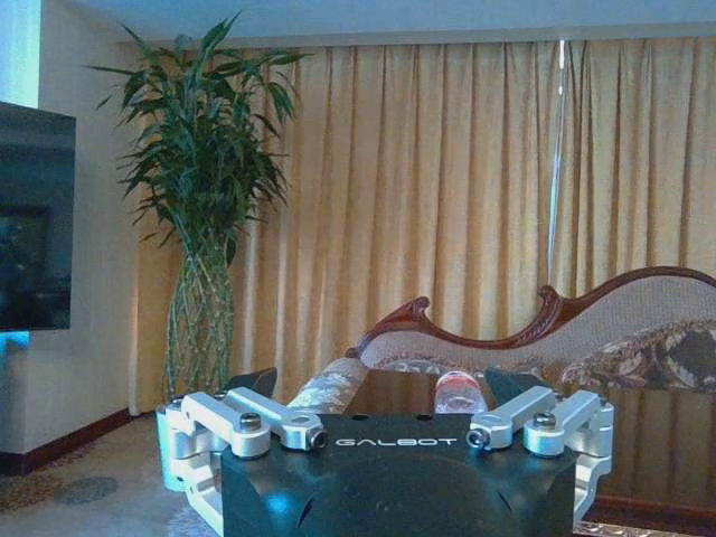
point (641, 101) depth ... 2.44 meters
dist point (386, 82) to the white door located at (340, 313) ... not in the image
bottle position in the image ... (459, 392)
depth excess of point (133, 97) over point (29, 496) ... 0.47 meters
